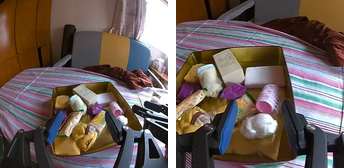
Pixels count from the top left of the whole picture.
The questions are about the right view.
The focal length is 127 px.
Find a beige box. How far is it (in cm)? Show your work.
Pixel: (228, 66)
Edges: (219, 72), (239, 63)
Size in pixels = √((239 − 219)² + (72 − 63)²) = 22 px
Real size ≈ 5.1 cm
Distance from the camera = focal length × real size / size in pixels = 127 × 5.1 / 22 = 29.4 cm
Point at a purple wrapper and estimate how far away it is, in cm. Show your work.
Pixel: (233, 91)
Edges: (221, 93), (246, 89)
Size in pixels = √((246 − 221)² + (93 − 89)²) = 25 px
Real size ≈ 5.3 cm
Distance from the camera = focal length × real size / size in pixels = 127 × 5.3 / 25 = 26.9 cm
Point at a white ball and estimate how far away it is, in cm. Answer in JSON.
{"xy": [259, 126], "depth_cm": 19.7}
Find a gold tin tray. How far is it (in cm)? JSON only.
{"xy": [287, 73], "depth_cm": 26.8}
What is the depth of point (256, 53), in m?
0.36
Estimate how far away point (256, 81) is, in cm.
29.5
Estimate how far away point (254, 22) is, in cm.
103.9
